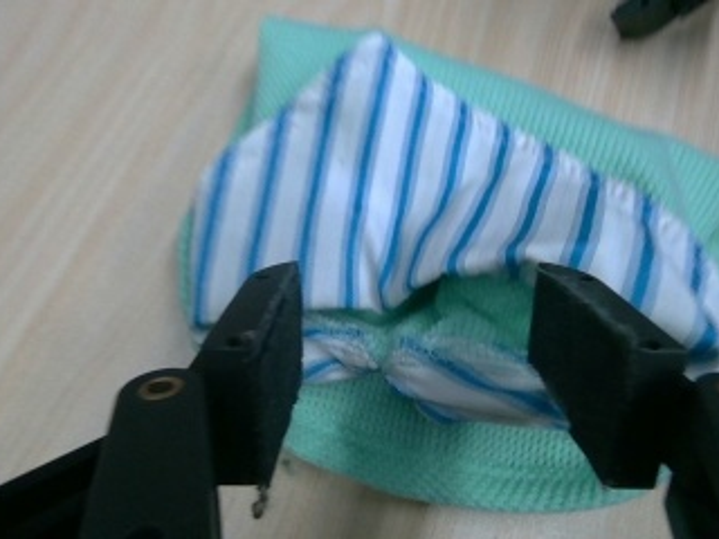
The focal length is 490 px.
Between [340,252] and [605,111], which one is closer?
[340,252]

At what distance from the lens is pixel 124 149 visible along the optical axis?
0.177 metres

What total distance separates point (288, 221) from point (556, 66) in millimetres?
134

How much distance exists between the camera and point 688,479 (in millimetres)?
62

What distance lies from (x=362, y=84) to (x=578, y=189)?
6.2cm

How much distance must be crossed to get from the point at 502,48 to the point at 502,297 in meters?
0.123

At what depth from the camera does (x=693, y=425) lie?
6.2cm

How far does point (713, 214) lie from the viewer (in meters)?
0.161

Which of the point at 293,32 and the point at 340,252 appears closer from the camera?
the point at 340,252

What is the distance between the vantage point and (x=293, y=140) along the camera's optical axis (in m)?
0.134

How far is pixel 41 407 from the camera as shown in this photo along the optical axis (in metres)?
0.148

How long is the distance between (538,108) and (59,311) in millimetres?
171

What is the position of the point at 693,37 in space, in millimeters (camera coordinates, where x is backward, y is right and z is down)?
(-197, 139, -97)

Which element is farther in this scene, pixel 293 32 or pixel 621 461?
pixel 293 32

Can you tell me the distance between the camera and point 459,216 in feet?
0.394

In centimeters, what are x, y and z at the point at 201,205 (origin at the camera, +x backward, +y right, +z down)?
(-13.6, -4.3, -1.8)

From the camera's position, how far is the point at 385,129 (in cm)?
12.8

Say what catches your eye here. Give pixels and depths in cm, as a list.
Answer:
- blue-and-white striped cloth (428, 192): 12.7 cm
- green waffle cloth (484, 463): 13.9 cm
